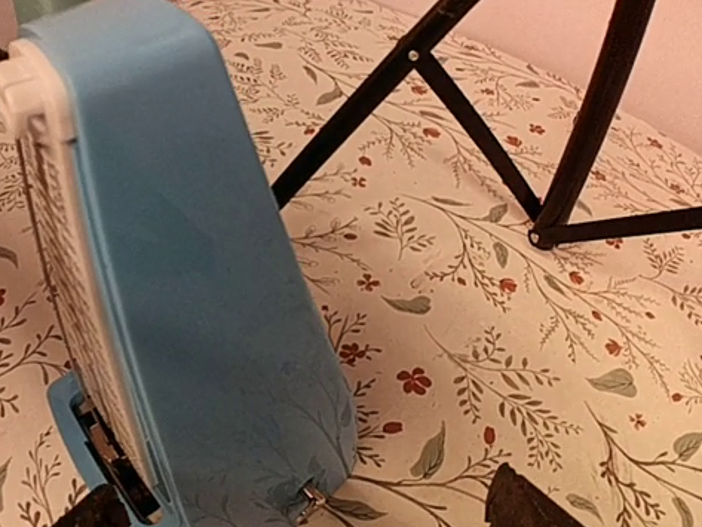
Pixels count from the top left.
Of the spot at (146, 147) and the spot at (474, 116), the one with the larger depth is the spot at (474, 116).
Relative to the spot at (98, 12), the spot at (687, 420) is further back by 0.18 m.
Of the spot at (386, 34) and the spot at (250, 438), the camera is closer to the spot at (250, 438).
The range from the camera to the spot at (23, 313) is 0.25 m.
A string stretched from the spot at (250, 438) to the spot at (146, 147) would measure 0.09 m.
